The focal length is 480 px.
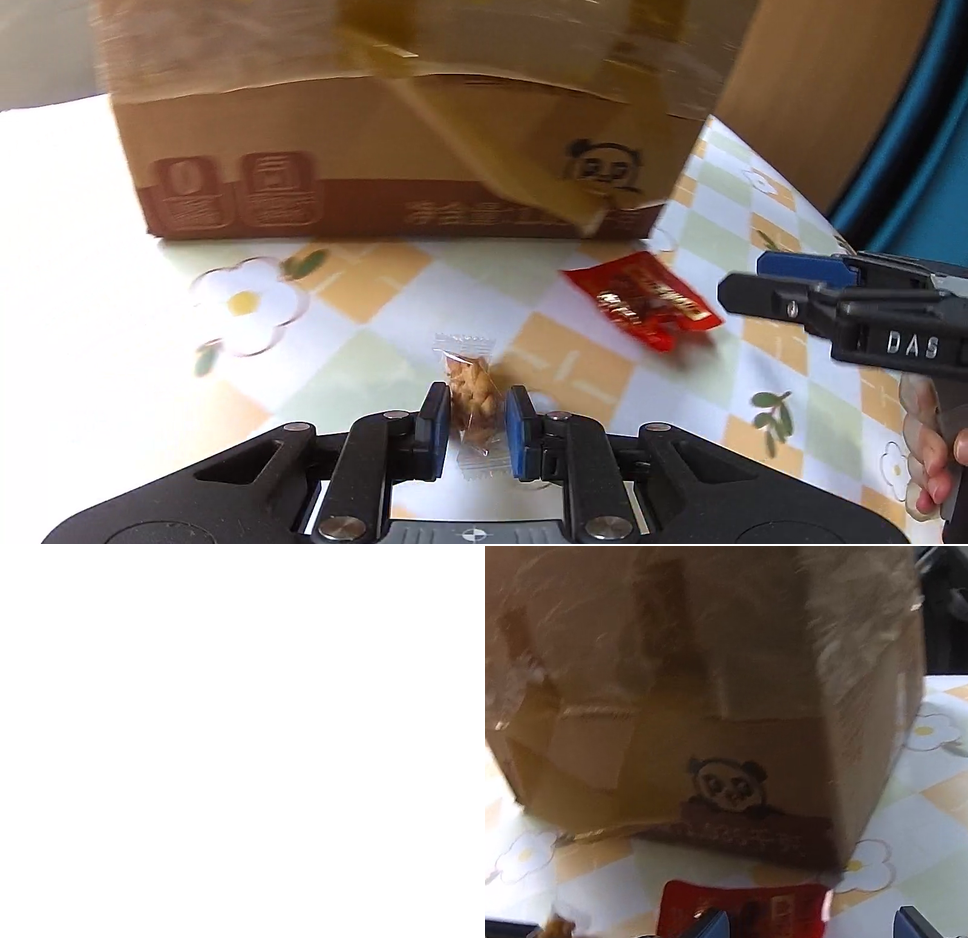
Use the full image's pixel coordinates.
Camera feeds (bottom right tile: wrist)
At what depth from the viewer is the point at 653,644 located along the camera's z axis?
8.07 inches

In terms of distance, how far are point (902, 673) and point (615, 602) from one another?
0.18 metres

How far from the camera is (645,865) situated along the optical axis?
276 mm

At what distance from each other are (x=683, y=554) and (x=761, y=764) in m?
0.10

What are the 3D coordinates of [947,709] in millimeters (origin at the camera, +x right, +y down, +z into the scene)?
(168, -28, 344)

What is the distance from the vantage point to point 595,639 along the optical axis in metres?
0.22

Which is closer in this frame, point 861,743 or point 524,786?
point 861,743

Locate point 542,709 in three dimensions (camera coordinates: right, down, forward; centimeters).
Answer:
(-11.0, -2.2, 27.5)

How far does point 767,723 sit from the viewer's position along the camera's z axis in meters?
0.20

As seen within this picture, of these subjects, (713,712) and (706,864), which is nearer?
(713,712)

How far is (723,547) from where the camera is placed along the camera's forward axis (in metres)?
0.17

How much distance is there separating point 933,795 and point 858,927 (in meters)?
0.10

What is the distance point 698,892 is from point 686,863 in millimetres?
35

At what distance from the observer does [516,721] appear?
11.83 inches

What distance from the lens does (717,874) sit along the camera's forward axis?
0.25m

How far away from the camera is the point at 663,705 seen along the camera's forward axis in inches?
8.71

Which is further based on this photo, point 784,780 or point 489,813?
point 489,813
